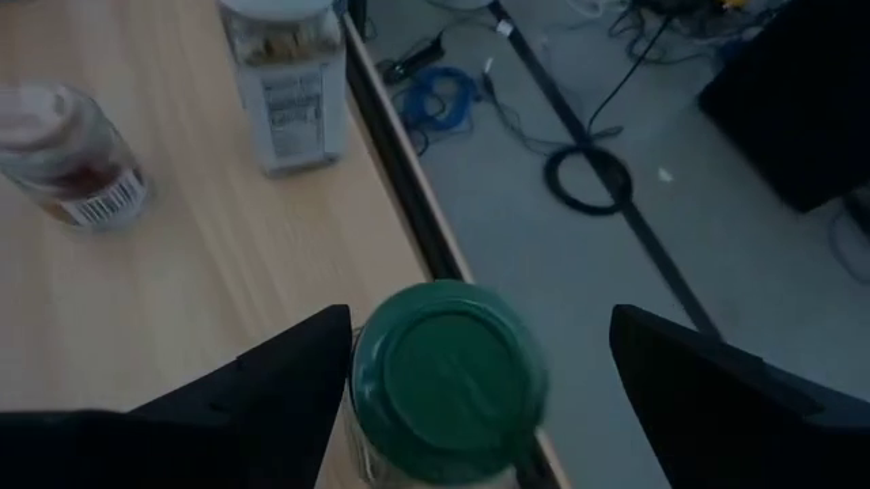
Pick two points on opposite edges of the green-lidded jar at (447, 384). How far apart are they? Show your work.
Real size ~ 4.1 cm
Endpoints: (364, 434), (529, 335)
Size in the image = sqrt((529 - 364)**2 + (434 - 335)**2) = 192 px
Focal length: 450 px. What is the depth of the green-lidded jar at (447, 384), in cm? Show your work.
Depth = focal length * real size / size in the image = 450 * 4.1 / 192 = 9.6 cm
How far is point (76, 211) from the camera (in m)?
0.177
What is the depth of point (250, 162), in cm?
22.7
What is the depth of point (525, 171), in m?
1.448
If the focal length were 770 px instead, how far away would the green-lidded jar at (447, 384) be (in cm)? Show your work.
Depth = focal length * real size / size in the image = 770 * 4.1 / 192 = 16.4 cm
